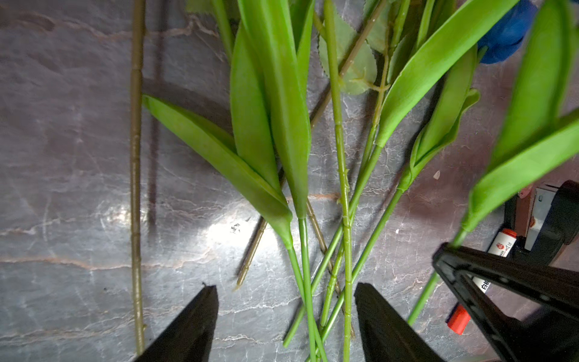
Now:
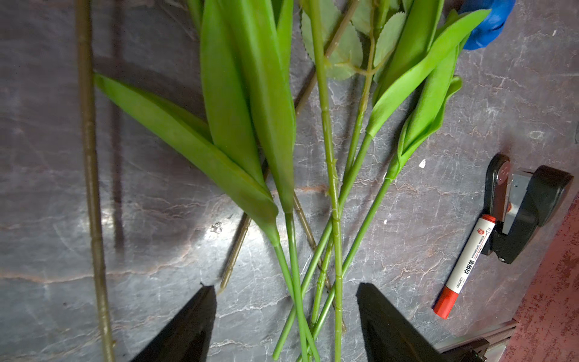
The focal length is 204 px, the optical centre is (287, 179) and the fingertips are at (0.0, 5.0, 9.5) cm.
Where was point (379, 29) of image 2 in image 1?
[393, 47]
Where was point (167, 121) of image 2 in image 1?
[198, 134]
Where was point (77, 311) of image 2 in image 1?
[115, 296]
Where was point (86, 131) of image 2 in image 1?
[133, 142]
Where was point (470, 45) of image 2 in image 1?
[488, 59]
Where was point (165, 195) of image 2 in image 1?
[192, 197]
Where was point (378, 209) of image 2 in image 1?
[389, 218]
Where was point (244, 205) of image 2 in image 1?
[260, 209]
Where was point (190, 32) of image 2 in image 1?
[220, 55]
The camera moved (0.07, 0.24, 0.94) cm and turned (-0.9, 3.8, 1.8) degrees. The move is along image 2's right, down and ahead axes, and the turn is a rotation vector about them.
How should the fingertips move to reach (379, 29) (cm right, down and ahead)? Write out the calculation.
Same point in image 1: (393, 47)
Lens distortion: small, but non-square pixels can throw off triangulation
Depth by eye ~ 12.3 cm
Right of the camera ~ 5.6 cm
Down from the camera ~ -8.5 cm
From the fingertips = (right, down, depth) - fingertips = (5.6, -8.5, 12.3) - (0.0, 5.0, 9.5) = (5.6, -13.5, 2.8) cm
Between the fingers? no
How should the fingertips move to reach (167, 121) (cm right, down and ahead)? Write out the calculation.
Same point in image 1: (198, 134)
Lens distortion: small
Without the rotation = (198, 134) rotated by (0.9, -3.8, -1.8) degrees = (180, 132)
Disparity in x = 180 - 167 = 13 px
Pixels from centre = 180 - 287 = -107 px
Depth = (focal length * move right - pixels from centre * move ahead) / disparity = (204 * 0.07 - (-107) * 0.94) / 13 = (14.28 - (-100.58)) / 13 = 114.86 / 13 = 8.8 cm
Right of the camera = (x - centre x) * depth / focal length = (167 - 287) * 8.8 / 204 = -5.2 cm
Down from the camera = (y - centre y) * depth / focal length = (121 - 179) * 8.8 / 204 = -2.5 cm
From the fingertips = (right, down, depth) - fingertips = (-5.2, -2.5, 8.8) - (0.0, 5.0, 9.5) = (-5.2, -7.5, -0.7) cm
Between the fingers? no
